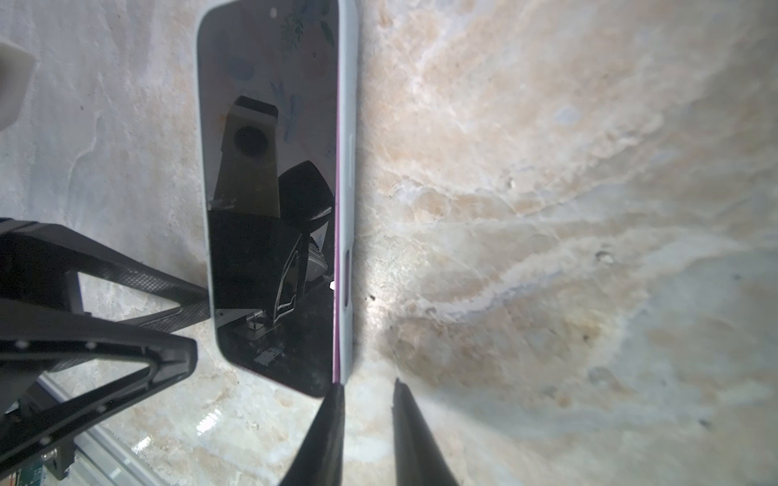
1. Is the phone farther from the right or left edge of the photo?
right
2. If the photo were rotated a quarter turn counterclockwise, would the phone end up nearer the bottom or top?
bottom
